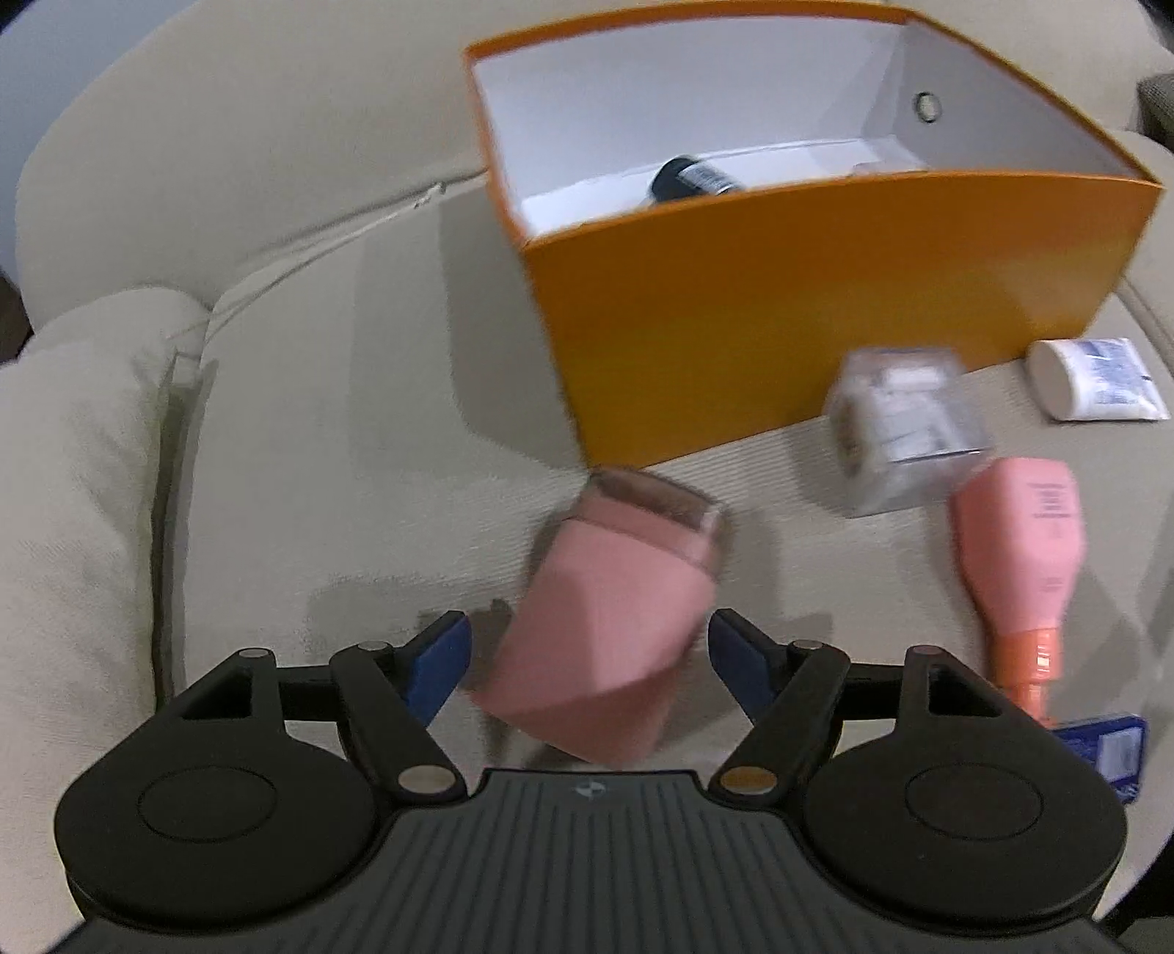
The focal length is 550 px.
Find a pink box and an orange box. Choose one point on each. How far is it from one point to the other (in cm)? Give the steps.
Pink box: pixel (607, 623), depth ~ 13.6 cm
Orange box: pixel (806, 307), depth ~ 15.5 cm
Gap in the image plane ~ 11.1 cm
Depth gap = 15.5 - 13.6 = 1.9 cm
Total distance = sqrt(gap in the image plane**2 + depth gap**2) = sqrt(11.1**2 + 1.9**2) = 11.3 cm
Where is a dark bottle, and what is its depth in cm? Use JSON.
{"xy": [690, 180], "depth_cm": 24.0}
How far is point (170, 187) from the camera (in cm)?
34.5
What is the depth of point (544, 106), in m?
0.25
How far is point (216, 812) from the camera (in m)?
0.04
